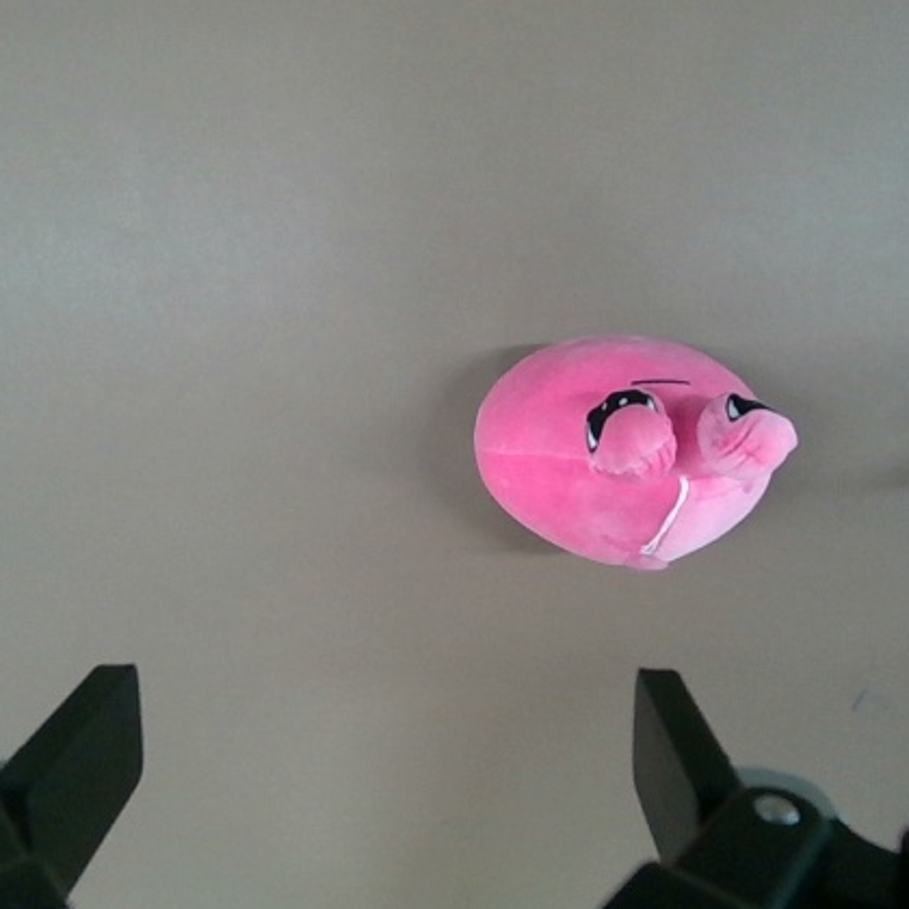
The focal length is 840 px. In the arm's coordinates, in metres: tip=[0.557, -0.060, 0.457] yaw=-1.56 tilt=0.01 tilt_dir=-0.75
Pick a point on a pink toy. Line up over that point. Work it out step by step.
Pink toy: at (626, 449)
Where the gripper would land: (420, 436)
Gap right in the picture: about 0.108 m
Gap up in the picture: about 0.016 m
Picture right, in the arm's axes = (cos(yaw), sin(yaw)) = (cos(-1.56), sin(-1.56)) = (0.011, -1.000)
Picture up, in the arm's axes = (-sin(yaw), cos(yaw)) = (1.000, 0.011)
Move = gap right * picture right + gap up * picture up = 0.108 * (0.011, -1.000) + 0.016 * (1.000, 0.011) = (0.017, -0.108) m
Goal = tip + move = (0.557, -0.060) + (0.017, -0.108) = (0.574, -0.168) m
Distance to move = sqrt(0.017^2 + (-0.108)^2) = 0.109 m
Lined up before moving (within 0.02 m)? 0.109 >= 0.02, so no
